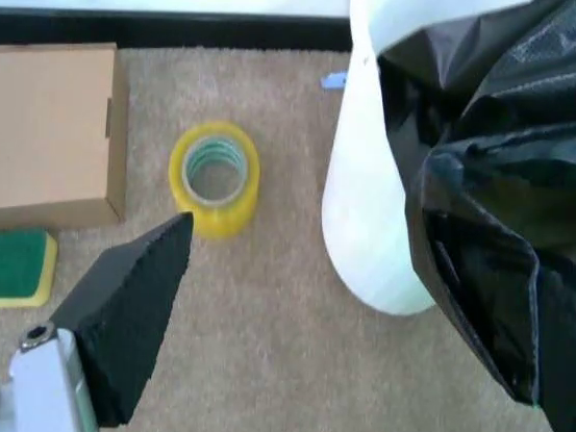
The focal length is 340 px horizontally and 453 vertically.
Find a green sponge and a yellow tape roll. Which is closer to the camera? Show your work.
Green sponge: pixel (10, 264), depth ≈ 36.1 cm
Yellow tape roll: pixel (221, 218), depth ≈ 40.1 cm
Compare the depths: 36.1 < 40.1
Closer to the camera: green sponge
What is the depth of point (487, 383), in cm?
41.0
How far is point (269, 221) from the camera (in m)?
0.438
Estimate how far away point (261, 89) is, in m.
0.496
